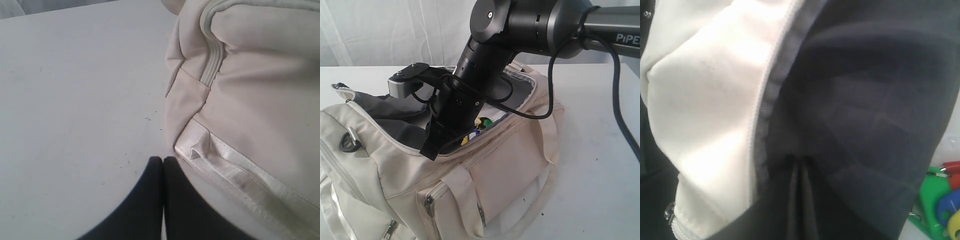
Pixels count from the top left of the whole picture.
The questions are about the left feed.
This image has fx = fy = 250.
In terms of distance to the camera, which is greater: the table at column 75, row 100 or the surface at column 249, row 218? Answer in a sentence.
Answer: Out of the table at column 75, row 100 and the surface at column 249, row 218, the one further from the camera is the table at column 75, row 100.
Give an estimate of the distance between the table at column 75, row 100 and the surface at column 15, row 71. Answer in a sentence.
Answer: The distance from the table at column 75, row 100 to the surface at column 15, row 71 is 18.1 cm.
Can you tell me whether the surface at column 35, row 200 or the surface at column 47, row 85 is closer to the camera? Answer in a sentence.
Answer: From the camera's viewpoint, the closer of the surface at column 35, row 200 and the surface at column 47, row 85 is the surface at column 35, row 200.
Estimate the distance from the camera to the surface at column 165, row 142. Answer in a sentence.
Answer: From where the picture was taken, the surface at column 165, row 142 is about 30.1 cm away.
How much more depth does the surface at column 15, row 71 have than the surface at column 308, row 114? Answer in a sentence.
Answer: How much farther the surface at column 15, row 71 is than the surface at column 308, row 114 from the camera: 28.6 cm.
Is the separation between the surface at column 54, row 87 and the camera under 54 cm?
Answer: yes
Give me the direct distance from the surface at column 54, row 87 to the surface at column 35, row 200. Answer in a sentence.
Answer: Between the surface at column 54, row 87 and the surface at column 35, row 200, the distance is 20.8 cm.
